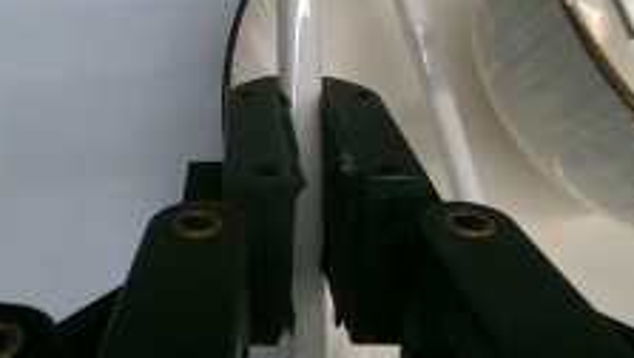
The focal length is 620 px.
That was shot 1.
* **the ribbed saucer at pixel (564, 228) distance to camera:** 18.5 cm.
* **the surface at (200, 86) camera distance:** 17.0 cm.
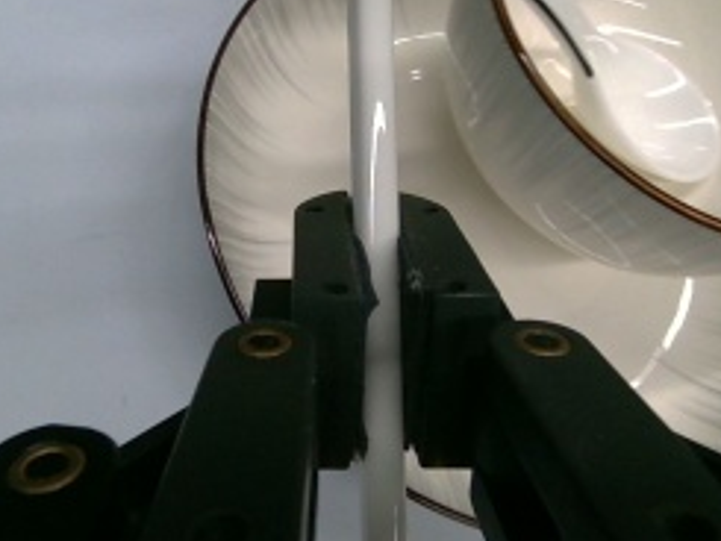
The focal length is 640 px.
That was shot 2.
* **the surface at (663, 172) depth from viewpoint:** 18.8 cm.
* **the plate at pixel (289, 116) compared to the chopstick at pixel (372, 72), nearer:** The chopstick.
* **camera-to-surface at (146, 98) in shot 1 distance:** 16.4 cm.
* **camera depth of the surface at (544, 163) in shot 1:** 15.0 cm.
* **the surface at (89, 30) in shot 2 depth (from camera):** 18.2 cm.
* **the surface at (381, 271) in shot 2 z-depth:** 9.5 cm.
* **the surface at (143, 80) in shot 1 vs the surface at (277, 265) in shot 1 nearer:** The surface at (277, 265) in shot 1.
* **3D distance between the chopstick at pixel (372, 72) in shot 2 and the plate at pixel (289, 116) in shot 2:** 8.6 cm.
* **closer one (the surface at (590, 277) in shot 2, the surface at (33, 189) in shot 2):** The surface at (33, 189) in shot 2.
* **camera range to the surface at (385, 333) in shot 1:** 8.4 cm.
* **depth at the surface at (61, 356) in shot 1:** 5.7 cm.
